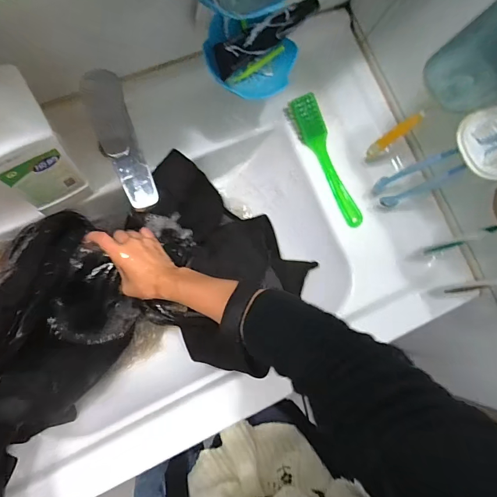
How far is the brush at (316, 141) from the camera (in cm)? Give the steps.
Edge pixels: (299, 96), (351, 227)
Physical size across the line of sight ~ 21.2 cm
Apparent size = sqrt((351 - 299)**2 + (227 - 96)**2) = 141 px
Focal length ~ 360 px
Depth = focal length * physical size / apparent size = 360 * 21.2 / 141 = 54.1 cm
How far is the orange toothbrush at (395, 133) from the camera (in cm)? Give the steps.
Edge pixels: (366, 159), (423, 112)
Physical size across the line of sight ~ 9.4 cm
Apparent size = sqrt((423 - 366)**2 + (159 - 112)**2) = 74 px
Depth = focal length * physical size / apparent size = 360 * 9.4 / 74 = 45.7 cm
